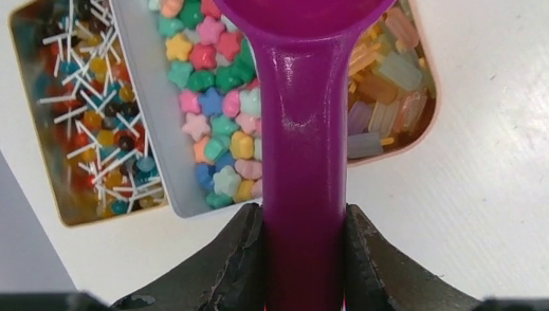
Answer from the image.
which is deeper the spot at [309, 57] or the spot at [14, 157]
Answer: the spot at [14, 157]
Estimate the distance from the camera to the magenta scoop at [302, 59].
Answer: 11.2 centimetres
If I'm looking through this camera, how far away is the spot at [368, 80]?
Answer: 31.4 centimetres
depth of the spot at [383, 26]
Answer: 30.5 centimetres
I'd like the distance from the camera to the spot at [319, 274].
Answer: 12.1 centimetres
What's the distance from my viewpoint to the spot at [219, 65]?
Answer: 37.9 centimetres
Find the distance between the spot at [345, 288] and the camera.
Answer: 12.2 centimetres
